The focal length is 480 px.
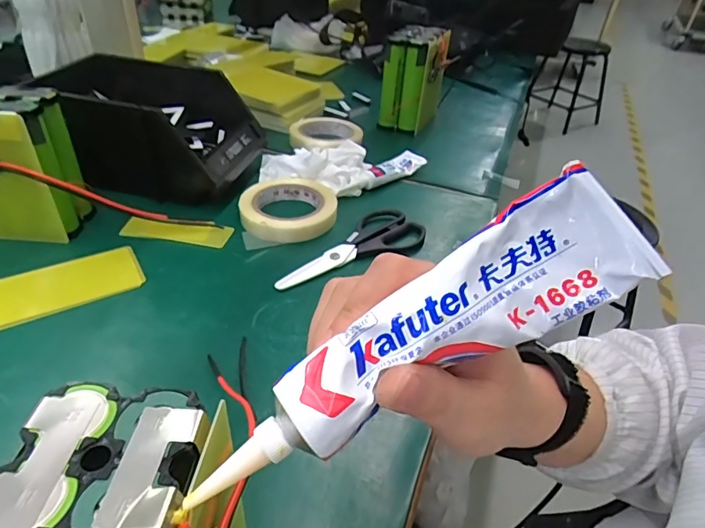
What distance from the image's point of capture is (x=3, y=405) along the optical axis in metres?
0.349

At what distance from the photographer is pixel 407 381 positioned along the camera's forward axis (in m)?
0.153

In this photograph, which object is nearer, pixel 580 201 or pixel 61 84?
pixel 580 201

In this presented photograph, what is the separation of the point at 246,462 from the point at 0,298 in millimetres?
398

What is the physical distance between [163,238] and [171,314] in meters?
0.119

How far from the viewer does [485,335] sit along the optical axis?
165 mm

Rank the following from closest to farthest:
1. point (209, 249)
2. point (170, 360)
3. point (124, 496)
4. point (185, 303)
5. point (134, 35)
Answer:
point (124, 496) < point (170, 360) < point (185, 303) < point (209, 249) < point (134, 35)

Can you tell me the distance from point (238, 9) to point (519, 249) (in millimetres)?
1397

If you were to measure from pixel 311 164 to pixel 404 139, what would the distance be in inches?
9.25

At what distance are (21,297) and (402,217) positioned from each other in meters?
0.402

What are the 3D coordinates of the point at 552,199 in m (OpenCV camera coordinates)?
(0.069, -0.022, 0.172)

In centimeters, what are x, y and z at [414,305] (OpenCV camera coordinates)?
(2.0, 1.4, 16.1)

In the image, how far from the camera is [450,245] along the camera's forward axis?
0.556m

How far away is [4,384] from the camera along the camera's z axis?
364 mm

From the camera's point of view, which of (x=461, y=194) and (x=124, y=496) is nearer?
(x=124, y=496)

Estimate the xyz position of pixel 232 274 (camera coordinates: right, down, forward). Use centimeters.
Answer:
(-12.3, 1.1, 49.1)

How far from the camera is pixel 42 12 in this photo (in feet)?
1.927

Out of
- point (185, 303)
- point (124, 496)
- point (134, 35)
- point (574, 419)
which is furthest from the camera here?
point (134, 35)

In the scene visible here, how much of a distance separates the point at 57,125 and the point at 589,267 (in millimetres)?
514

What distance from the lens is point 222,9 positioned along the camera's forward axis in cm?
163.9

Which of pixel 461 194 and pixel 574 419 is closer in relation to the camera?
pixel 574 419

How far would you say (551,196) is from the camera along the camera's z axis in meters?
0.172

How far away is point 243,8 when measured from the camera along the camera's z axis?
1335 millimetres
